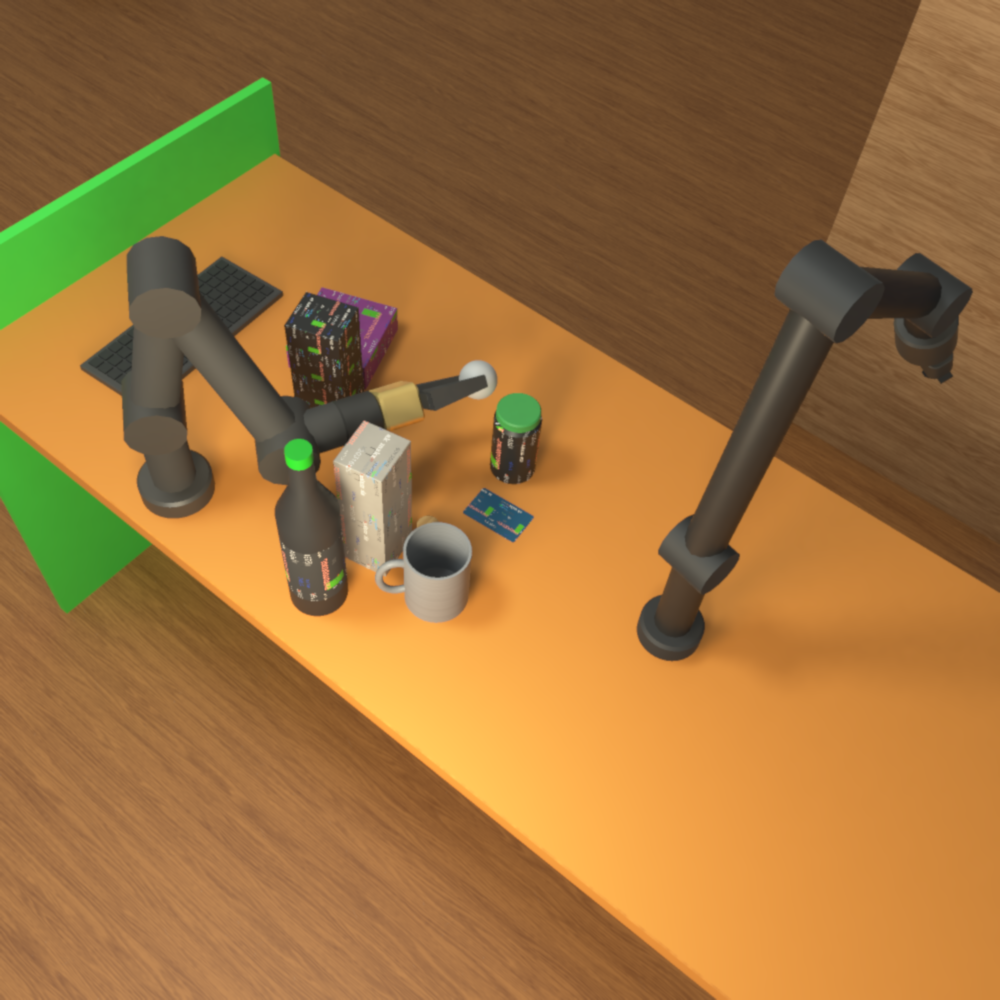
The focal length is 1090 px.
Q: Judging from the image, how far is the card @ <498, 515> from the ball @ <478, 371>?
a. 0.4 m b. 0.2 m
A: b. 0.2 m
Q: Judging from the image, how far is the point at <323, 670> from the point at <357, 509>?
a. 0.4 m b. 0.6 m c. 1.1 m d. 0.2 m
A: d. 0.2 m
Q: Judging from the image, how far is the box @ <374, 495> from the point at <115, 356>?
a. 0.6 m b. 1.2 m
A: a. 0.6 m
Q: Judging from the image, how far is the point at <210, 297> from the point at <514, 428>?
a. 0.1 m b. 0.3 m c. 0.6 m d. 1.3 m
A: c. 0.6 m
